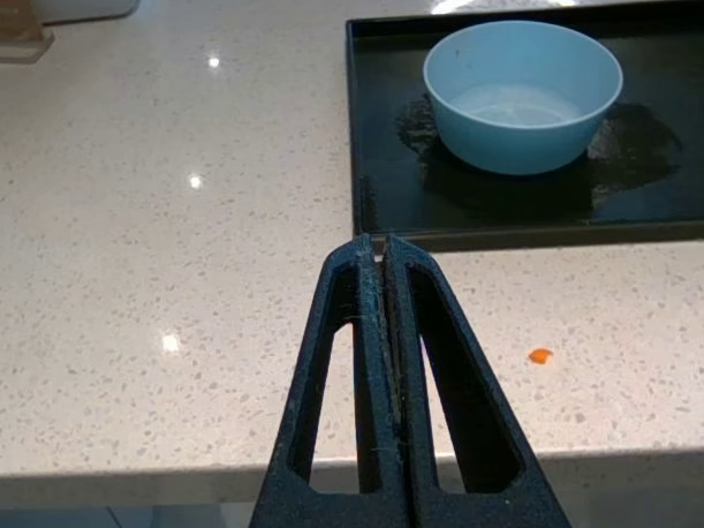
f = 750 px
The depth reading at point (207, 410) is 370 mm.
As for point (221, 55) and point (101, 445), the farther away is point (221, 55).
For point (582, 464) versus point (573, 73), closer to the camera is point (582, 464).
